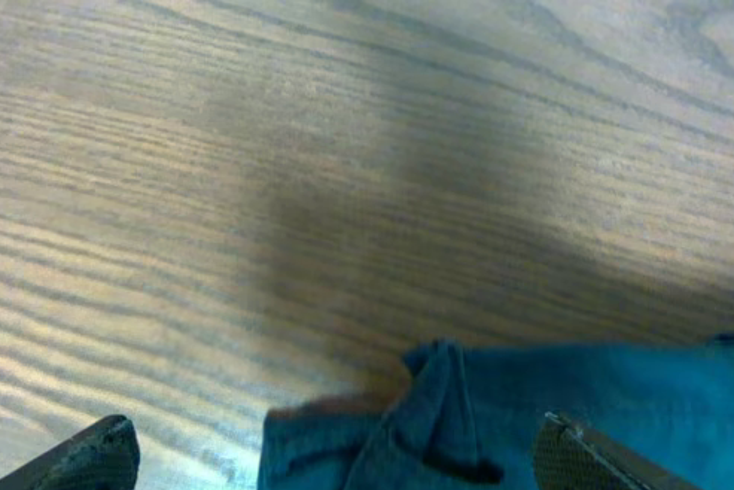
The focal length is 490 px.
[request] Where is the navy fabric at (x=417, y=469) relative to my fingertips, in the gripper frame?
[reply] Right 3.2 cm, then down 7.9 cm, then forward 6.2 cm
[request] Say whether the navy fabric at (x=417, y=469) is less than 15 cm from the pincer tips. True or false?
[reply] True
